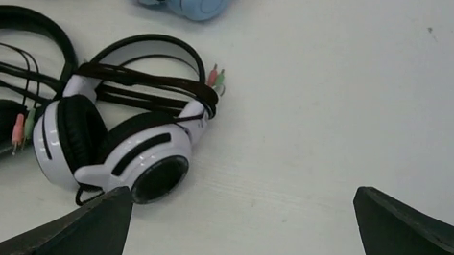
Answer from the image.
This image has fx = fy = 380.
**Which image direction, right or left, takes a centred tool away from the white-and-black headset?**
Right

**If someone looks at this photo as it is, which side, right or left, should they search for the white-and-black headset?**
Left

